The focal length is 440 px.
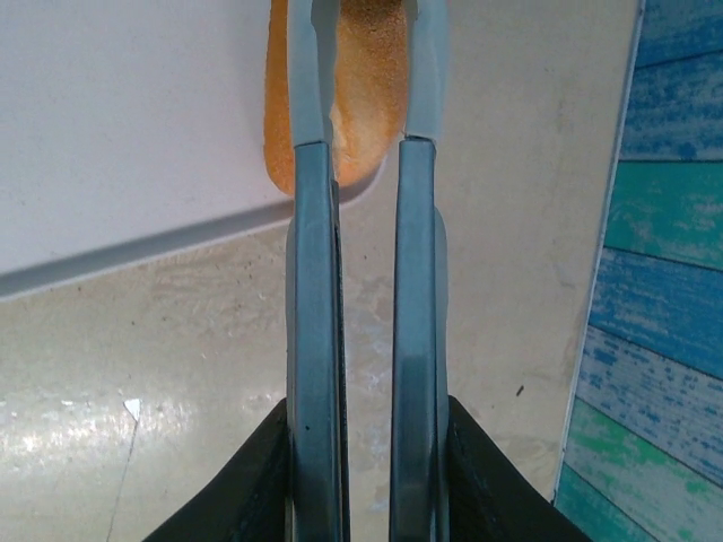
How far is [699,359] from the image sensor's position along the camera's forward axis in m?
0.344

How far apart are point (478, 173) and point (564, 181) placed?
0.258 ft

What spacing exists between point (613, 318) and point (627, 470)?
13.9 centimetres

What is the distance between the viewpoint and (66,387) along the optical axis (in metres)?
0.232

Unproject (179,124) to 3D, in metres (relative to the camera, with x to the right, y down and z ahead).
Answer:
(-0.092, -0.072, 0.221)

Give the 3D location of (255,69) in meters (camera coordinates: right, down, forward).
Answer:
(-0.055, -0.104, 0.229)

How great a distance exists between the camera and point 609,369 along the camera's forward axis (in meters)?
0.421

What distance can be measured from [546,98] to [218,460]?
32.4cm

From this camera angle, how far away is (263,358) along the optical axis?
271mm

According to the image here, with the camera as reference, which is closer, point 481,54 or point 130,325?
point 130,325

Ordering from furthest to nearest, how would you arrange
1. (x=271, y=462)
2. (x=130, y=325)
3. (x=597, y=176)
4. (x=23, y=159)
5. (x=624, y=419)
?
(x=624, y=419) → (x=597, y=176) → (x=130, y=325) → (x=23, y=159) → (x=271, y=462)

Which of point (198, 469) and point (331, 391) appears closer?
point (331, 391)

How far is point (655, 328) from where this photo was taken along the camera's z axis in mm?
377

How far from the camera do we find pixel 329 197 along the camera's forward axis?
8.4 centimetres

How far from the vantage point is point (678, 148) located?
35.5 cm

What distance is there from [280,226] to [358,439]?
0.162m

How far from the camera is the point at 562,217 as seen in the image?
0.336 meters

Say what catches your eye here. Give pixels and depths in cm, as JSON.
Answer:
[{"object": "oblong orange bread", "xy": [359, 102], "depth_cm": 16.2}]
